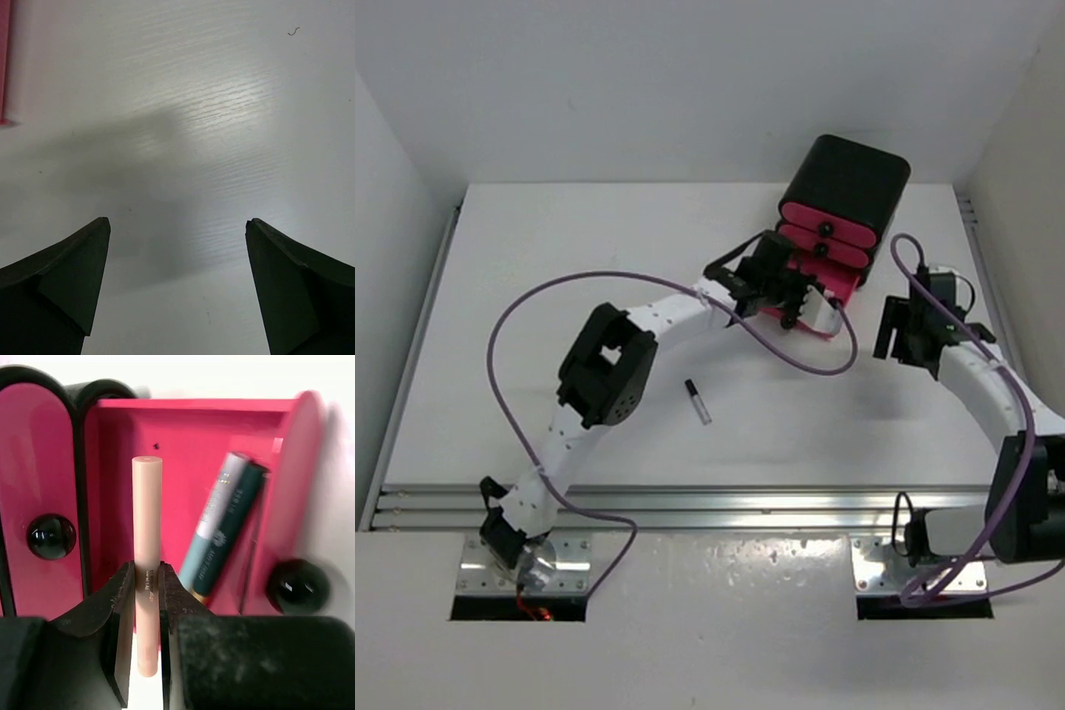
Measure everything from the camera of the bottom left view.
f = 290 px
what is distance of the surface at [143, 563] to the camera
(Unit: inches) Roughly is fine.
5 in.

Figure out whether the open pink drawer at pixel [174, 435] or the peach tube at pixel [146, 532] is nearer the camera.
The closer one is the peach tube.

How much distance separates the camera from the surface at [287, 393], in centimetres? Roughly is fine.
15 cm, roughly.

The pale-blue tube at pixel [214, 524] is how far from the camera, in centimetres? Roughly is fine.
About 18 cm from the camera.

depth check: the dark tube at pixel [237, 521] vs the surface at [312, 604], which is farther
My answer is the dark tube at pixel [237, 521].

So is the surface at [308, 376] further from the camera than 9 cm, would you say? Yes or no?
yes

